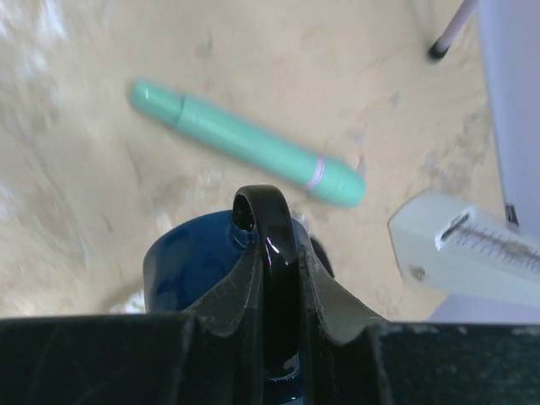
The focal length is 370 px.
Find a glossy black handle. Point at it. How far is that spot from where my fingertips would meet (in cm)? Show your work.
Where the fingertips would meet: at (281, 272), depth ≈ 14.8 cm
Glossy black handle: at (260, 210), depth ≈ 13.0 cm
Forward = object depth − fingertip depth = 13.0 − 14.8 = -1.8 cm
Right of the fingertips ≈ -0.7 cm
Down from the fingertips ≈ -2.5 cm
Total distance = √(forward² + right² + down²) = √((-1.8)² + (-0.7)² + (-2.5)²) = 3.2 cm
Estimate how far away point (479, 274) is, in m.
0.40
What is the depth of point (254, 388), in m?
0.08
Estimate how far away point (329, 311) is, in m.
0.08
